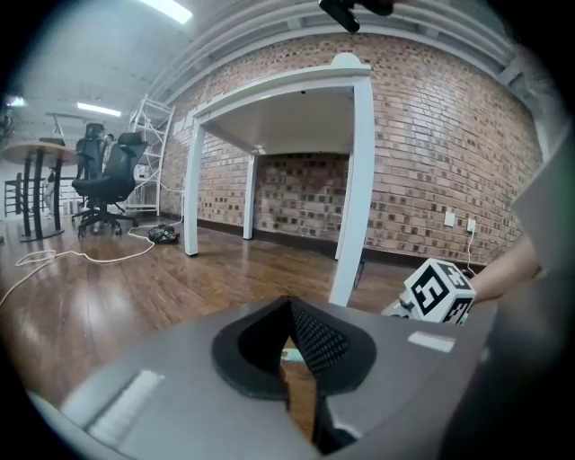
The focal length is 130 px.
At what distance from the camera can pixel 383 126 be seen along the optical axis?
2.250ft

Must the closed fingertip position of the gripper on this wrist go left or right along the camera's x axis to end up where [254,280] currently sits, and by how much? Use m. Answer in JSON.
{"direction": "left", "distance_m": 0.135}

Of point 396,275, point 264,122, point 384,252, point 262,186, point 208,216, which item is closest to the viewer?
point 264,122

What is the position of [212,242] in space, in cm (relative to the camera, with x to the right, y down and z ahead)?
(-54.6, 9.3, 92.3)

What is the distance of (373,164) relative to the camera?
284mm

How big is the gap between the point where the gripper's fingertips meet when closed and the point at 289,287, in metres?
0.412

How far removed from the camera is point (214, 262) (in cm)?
60.7

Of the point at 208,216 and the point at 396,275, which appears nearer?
the point at 396,275

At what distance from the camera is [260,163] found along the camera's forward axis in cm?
103.9

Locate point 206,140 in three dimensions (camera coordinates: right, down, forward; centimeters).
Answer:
(-91.8, -101.7, 124.9)

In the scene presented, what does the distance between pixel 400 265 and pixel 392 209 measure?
38.5cm

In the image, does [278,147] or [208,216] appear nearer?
[278,147]

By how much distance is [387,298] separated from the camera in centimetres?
42.2

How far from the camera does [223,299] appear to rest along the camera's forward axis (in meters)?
0.372

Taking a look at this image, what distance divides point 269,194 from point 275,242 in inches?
14.93

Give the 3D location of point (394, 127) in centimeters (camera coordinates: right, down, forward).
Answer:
(75.4, -71.6, 65.6)

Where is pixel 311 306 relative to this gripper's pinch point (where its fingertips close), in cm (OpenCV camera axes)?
(0.9, 0.1, -2.3)

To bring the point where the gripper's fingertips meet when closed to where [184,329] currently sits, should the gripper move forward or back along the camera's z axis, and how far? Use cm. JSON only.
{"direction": "back", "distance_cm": 5.9}

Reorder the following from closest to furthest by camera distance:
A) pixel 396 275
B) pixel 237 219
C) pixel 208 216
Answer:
pixel 396 275 → pixel 237 219 → pixel 208 216

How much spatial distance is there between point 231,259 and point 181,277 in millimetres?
272

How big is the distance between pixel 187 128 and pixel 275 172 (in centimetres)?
166.2

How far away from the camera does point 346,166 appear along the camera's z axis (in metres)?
0.821

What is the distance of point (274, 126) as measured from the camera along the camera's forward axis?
59.3 centimetres

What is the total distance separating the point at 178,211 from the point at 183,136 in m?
1.091

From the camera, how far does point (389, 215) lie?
2.494ft

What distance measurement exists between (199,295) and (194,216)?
42.5cm

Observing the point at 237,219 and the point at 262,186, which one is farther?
the point at 237,219
